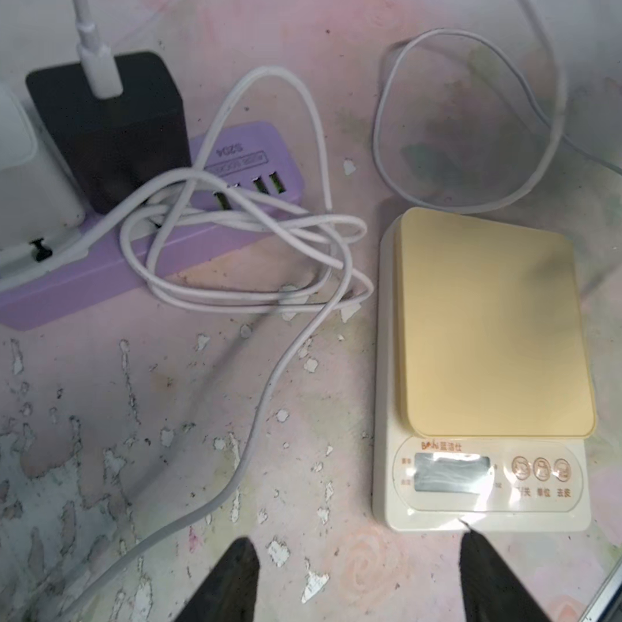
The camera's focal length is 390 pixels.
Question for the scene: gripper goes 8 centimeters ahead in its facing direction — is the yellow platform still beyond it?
yes
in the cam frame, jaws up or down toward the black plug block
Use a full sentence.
From the wrist cam's viewpoint, getting the tool on the black plug block means going up.
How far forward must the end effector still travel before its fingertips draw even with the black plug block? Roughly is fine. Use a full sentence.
The black plug block lies ahead of the gripper tips, along the gripper axis, by 10 centimeters.
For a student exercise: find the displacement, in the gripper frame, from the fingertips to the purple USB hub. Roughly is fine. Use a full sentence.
Along the gripper's own axes, the purple USB hub is offset from the fingertips by 6 centimeters left, 7 centimeters up and 16 centimeters forward.
